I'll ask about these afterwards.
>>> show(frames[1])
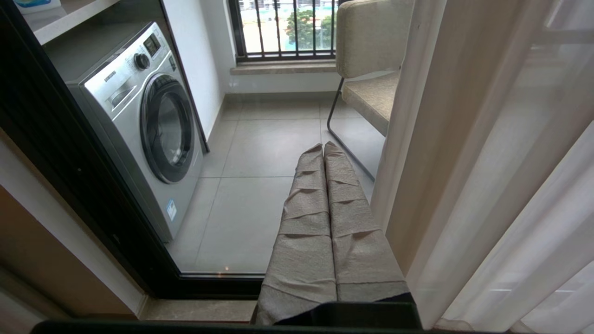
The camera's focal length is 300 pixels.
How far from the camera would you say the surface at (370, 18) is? Around 5.0 ft.
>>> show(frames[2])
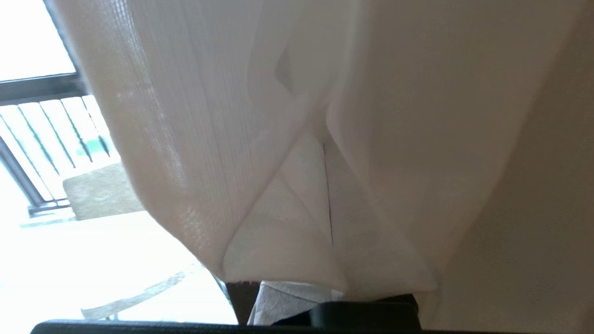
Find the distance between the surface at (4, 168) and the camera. Its depth is about 6.0 ft.
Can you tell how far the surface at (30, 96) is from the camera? That's 5.5 ft.
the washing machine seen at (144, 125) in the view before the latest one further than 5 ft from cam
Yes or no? no
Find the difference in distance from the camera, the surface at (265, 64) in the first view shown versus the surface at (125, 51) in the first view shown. Depth difference is 3.4 ft.
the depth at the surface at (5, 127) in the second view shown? It's 5.7 ft away.
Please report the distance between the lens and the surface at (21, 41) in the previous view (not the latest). 1.8 ft from the camera.
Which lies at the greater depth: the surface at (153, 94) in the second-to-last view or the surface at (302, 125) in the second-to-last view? The surface at (302, 125) in the second-to-last view is farther.
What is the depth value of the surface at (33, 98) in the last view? Roughly 5.6 ft.
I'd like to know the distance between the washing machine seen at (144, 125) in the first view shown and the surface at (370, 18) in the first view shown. Straight line: 3.9 ft.
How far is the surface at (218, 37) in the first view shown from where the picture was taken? Close to 6.2 ft.
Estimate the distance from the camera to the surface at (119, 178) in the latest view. About 5.0 ft from the camera.
